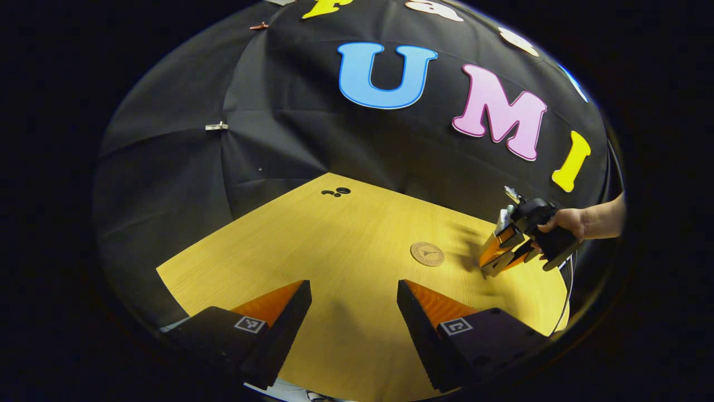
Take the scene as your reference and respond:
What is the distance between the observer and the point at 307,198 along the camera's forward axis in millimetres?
518

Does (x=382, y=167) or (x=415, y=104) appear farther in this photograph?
(x=382, y=167)

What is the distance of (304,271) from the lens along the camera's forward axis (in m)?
0.282

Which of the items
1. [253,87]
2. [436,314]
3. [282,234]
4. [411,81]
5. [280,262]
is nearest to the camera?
[436,314]

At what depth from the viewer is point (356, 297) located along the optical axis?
0.250 metres

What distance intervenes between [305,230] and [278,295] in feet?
0.921

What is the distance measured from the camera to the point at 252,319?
6.8 centimetres

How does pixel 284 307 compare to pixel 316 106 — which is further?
pixel 316 106

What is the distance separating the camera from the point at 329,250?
13.49 inches

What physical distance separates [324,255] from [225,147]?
2.035 feet

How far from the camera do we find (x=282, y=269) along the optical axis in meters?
0.271

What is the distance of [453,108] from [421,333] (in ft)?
2.026

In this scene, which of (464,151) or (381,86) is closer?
(381,86)

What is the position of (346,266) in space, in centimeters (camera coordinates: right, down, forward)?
(-2.0, 12.7, 31.2)

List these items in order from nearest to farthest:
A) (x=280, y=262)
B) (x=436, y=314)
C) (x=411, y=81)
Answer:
(x=436, y=314) → (x=280, y=262) → (x=411, y=81)

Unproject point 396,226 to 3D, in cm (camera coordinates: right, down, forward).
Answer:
(10.5, 6.3, 46.6)

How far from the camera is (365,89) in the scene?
464 mm

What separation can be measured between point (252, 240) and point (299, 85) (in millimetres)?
625

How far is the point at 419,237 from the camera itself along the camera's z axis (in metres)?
0.433

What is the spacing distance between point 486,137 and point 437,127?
0.179 m

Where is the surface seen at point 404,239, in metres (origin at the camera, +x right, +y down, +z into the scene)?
(0.116, 0.094, 0.415)

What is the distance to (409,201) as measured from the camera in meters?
0.624

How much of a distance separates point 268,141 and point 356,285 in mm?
646
